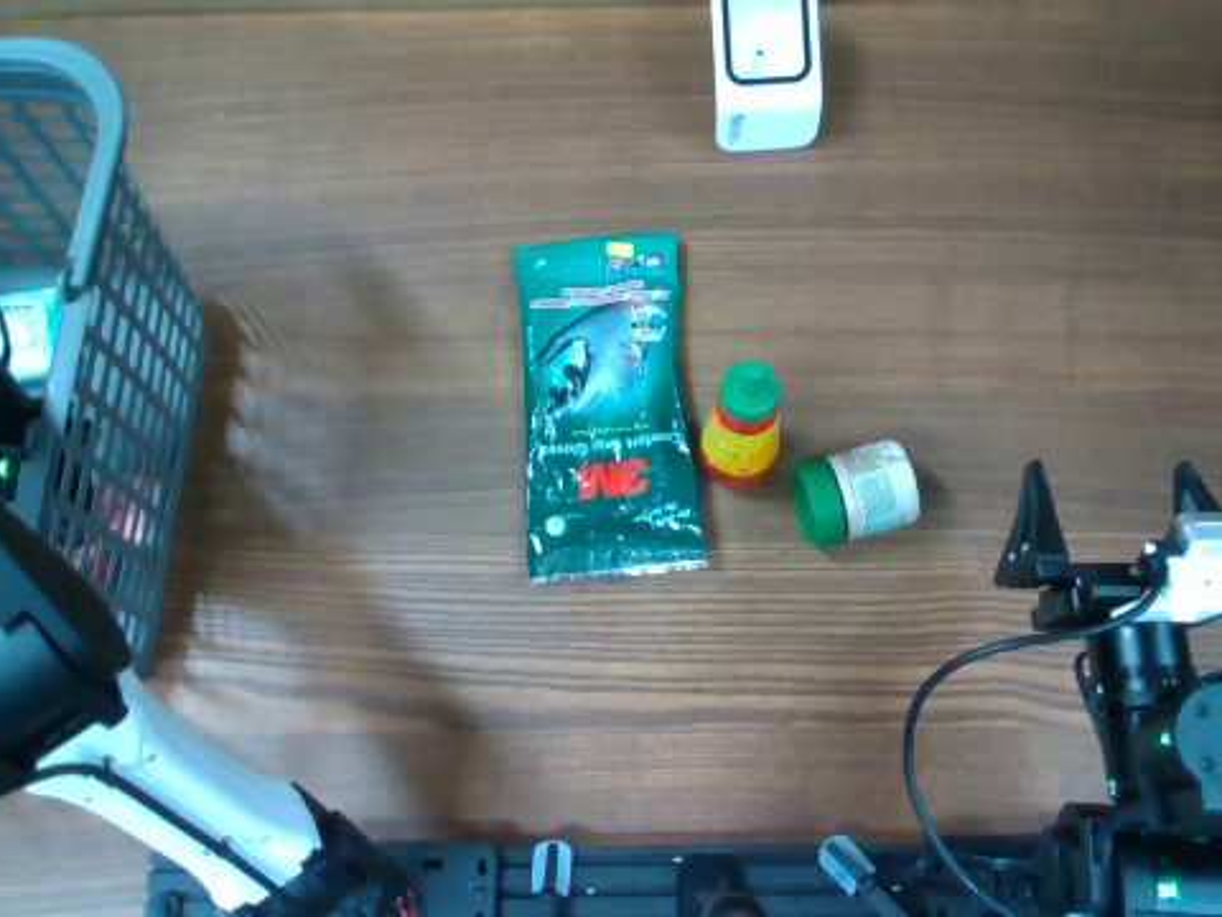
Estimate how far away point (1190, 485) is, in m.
0.729
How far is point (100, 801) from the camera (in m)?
0.562
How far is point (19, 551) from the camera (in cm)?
49.1
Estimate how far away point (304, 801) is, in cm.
70.8
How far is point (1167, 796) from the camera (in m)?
0.615
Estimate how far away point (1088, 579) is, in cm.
67.5
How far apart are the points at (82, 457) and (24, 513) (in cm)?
5.6
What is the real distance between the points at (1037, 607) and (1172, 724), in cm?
14.0
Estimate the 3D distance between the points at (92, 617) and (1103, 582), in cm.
53.6
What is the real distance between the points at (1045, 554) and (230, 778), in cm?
47.9
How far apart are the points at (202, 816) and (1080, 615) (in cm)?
50.8
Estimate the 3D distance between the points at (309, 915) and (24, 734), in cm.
25.1
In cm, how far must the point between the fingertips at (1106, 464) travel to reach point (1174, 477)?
4.8
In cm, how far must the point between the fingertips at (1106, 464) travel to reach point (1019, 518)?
6.7
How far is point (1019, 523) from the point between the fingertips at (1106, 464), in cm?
6.9
